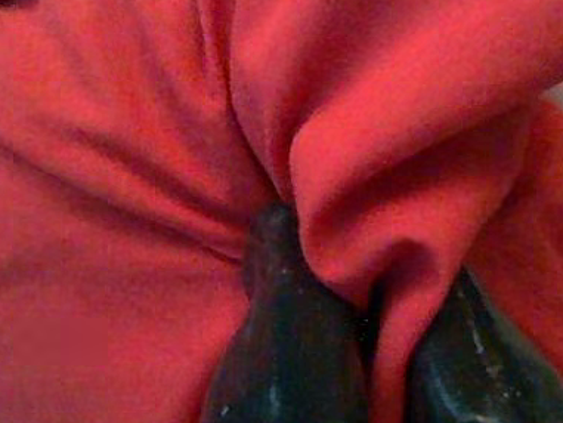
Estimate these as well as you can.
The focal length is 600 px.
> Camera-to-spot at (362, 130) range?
6.6 cm.
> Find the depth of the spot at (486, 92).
6.1 cm.
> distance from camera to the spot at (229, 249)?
10.0 cm.
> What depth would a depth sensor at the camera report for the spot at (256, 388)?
5.9 cm.
